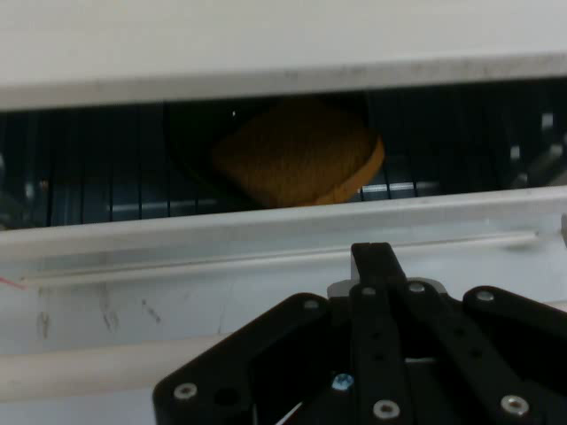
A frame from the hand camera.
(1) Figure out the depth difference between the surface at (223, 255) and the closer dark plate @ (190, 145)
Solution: 0.071 m
